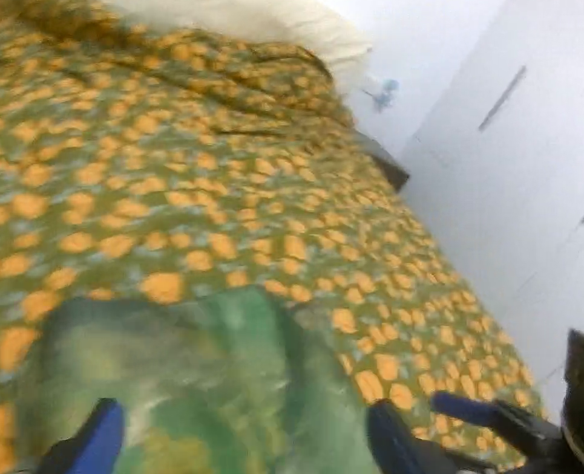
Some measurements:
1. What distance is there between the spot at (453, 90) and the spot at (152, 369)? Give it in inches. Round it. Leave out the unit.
90
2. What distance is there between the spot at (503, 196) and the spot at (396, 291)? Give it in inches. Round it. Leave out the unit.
56
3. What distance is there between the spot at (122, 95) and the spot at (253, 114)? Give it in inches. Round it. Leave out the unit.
19
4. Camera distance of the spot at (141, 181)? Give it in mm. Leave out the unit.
512
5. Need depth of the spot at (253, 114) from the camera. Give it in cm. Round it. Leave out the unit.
116
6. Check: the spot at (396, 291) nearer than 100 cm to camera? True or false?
True.
